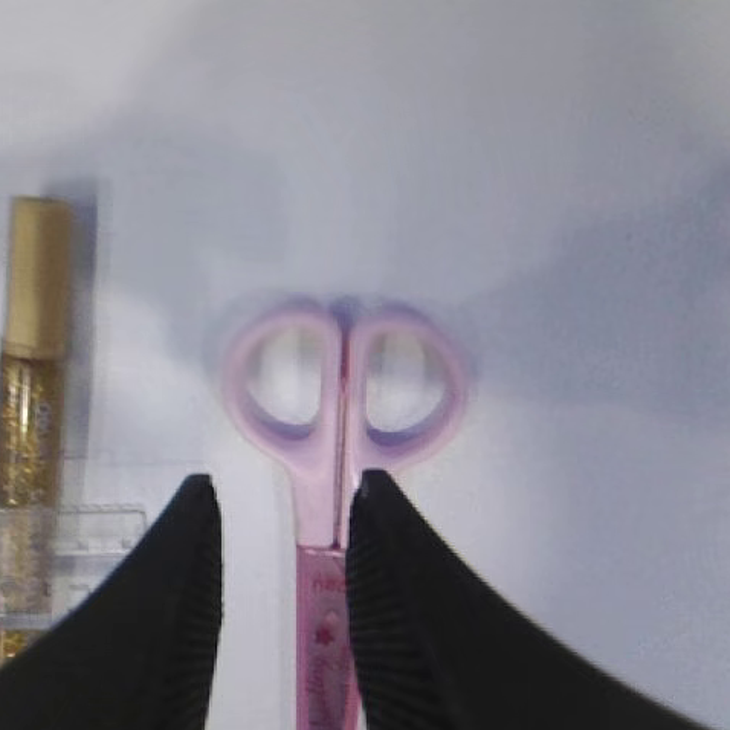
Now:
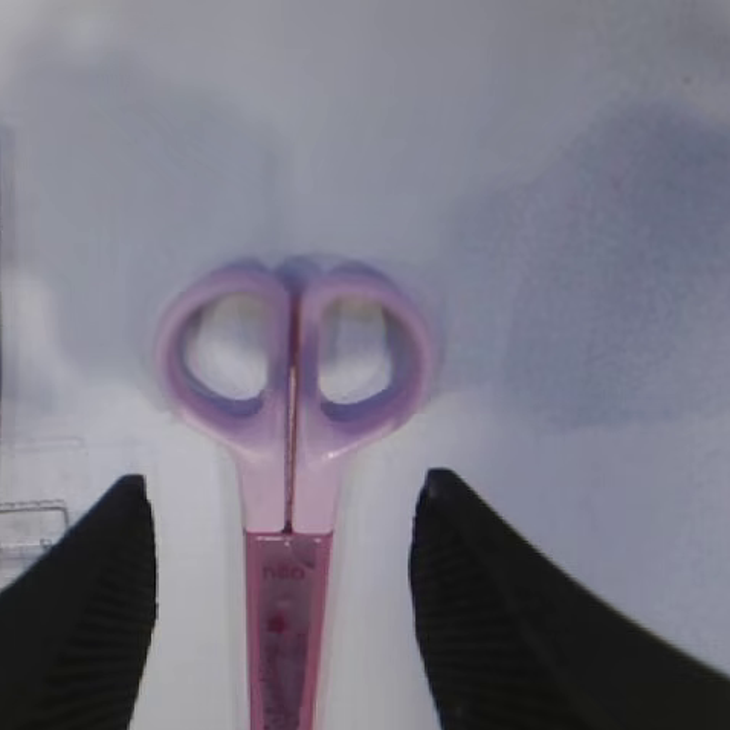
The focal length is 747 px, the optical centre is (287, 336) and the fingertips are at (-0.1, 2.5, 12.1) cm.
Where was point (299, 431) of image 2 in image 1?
[347, 454]
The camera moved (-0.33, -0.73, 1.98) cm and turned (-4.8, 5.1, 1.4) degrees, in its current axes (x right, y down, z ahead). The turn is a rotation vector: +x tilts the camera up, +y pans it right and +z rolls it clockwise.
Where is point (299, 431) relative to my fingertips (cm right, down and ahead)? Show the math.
Same point in image 1: (347, 454)
Lens distortion: small
Corrected for the turn = (347, 454) rotated by (4.8, -5.1, -1.4) degrees = (282, 390)
Parallax in y = 390 − 431 = -41 px
Pixels from centre = 390 − 336 = 54 px
Depth = (focal length × move down − pixels from centre × move ahead) ÷ parallax = (747 × (-0.73) − 54 × 1.98) ÷ (-41) = (-545.31 − 106.92) ÷ (-41) = -652.23 ÷ (-41) = 15.9 cm
Right of the camera = (x − centre x) × depth ÷ focal length = (299 − 287) × 15.9 ÷ 747 = 0.3 cm
Down from the camera = (y − centre y) × depth ÷ focal length = (431 − 336) × 15.9 ÷ 747 = 2.0 cm
Offset = (right, down, depth) − fingertips = (0.3, 2.0, 15.9) − (-0.1, 2.5, 12.1) = (0.4, -0.5, 3.8) cm
Would the fingertips close on that exact spot? no
